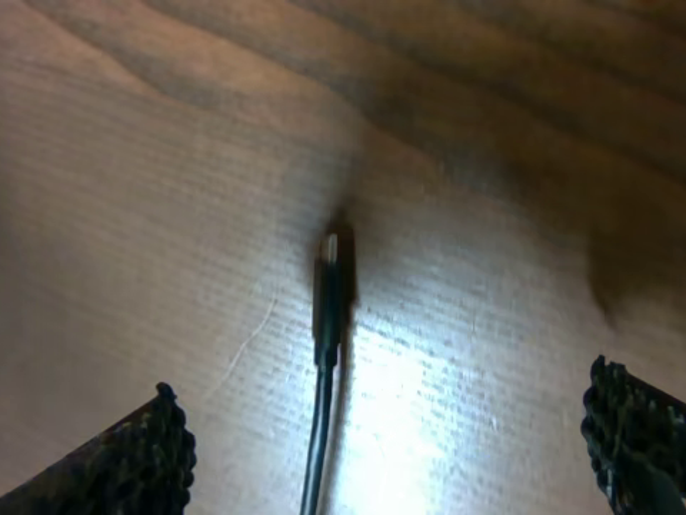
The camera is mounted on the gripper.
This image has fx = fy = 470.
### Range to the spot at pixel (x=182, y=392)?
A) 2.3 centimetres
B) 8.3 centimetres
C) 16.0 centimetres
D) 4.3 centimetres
C) 16.0 centimetres

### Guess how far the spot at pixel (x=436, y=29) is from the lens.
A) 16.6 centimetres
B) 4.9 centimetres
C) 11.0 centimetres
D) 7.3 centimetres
C) 11.0 centimetres

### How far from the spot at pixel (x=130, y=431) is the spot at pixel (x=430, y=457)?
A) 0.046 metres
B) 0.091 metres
B) 0.091 metres

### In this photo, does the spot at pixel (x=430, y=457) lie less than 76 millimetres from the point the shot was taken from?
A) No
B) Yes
A) No

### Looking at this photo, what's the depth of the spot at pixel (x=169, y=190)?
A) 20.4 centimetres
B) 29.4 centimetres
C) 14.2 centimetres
C) 14.2 centimetres

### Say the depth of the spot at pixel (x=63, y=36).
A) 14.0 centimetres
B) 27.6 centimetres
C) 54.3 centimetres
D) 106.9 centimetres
A) 14.0 centimetres

